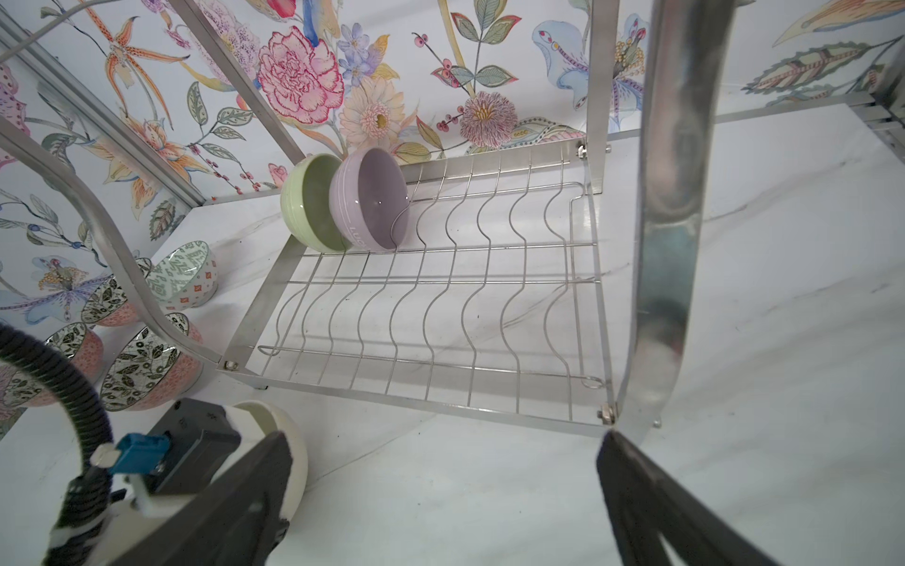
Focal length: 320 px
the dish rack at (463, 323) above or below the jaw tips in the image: above
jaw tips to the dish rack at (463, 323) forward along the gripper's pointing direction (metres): 0.216
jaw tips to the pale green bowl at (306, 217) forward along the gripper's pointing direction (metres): 0.276
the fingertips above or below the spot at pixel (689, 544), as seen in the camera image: above
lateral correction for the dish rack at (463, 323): right
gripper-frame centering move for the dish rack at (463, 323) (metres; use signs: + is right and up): 0.028, -0.115
